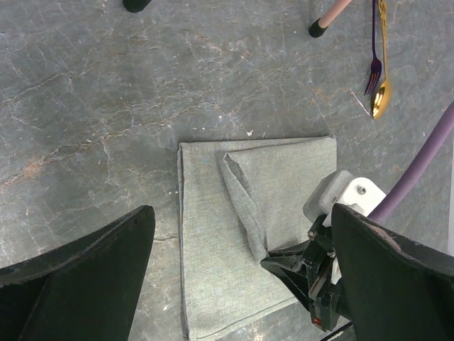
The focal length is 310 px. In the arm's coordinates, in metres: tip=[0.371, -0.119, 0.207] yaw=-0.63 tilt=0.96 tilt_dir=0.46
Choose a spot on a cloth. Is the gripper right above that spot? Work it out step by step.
Cloth: at (233, 293)
Spot straight below the gripper: (135, 179)
Gap right in the image ≈ 0.120 m
Gap up in the image ≈ -0.155 m
Image right, in the arm's axes = (cos(yaw), sin(yaw)) = (cos(-0.63), sin(-0.63)) = (0.808, -0.589)
Image up, in the arm's axes = (-sin(yaw), cos(yaw)) = (0.589, 0.808)
Move = gap right × image right + gap up × image up = 0.120 × (0.808, -0.589) + (-0.155) × (0.589, 0.808) = (0.006, -0.196) m
Target = tip + move = (0.371, -0.119) + (0.006, -0.196) = (0.377, -0.315) m
Length of the move = √(0.006² + (-0.196)²) = 0.196 m
Lined up (within 0.02 m)? 0.196 ≥ 0.02, so no
